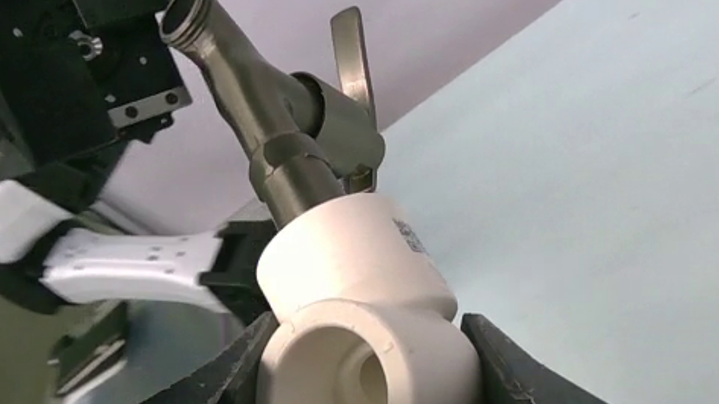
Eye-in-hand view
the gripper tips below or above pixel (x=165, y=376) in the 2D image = Above.
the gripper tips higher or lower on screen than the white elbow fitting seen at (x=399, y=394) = Higher.
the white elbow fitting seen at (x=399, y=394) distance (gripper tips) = 0.06 m.
